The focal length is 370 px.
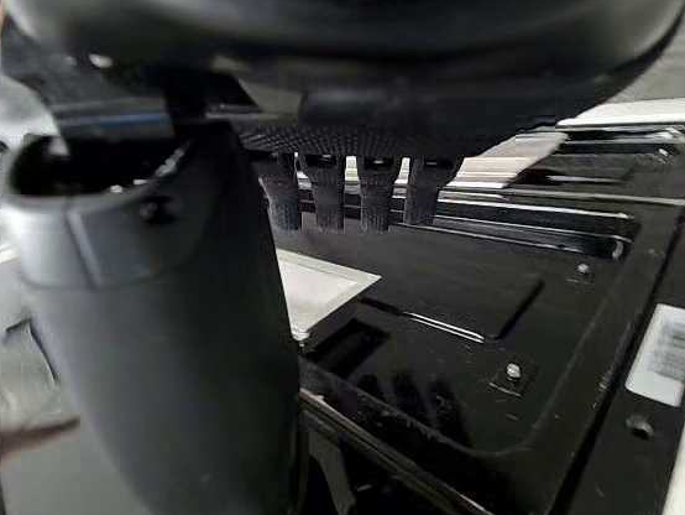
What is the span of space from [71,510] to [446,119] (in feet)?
0.571

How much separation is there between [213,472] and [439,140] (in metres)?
0.070

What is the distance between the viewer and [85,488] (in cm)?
14.1

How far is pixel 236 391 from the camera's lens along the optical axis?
0.061 m

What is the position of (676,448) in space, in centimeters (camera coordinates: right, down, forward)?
(8.8, 5.0, 9.2)

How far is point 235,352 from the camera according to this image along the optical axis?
0.193 ft

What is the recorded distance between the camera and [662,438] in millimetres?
96

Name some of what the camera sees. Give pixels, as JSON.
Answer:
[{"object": "dishwasher", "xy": [456, 291]}]

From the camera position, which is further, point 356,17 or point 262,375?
point 262,375

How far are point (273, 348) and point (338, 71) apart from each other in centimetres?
4.6

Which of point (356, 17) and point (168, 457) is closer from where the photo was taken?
point (356, 17)

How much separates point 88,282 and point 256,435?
3.9 centimetres

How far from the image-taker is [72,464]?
0.499 ft

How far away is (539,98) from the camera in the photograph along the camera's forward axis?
2.02 inches

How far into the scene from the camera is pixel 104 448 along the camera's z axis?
0.207 ft

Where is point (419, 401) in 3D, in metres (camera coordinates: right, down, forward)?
(0.028, 0.053, 0.135)

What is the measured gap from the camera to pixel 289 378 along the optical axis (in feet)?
0.244
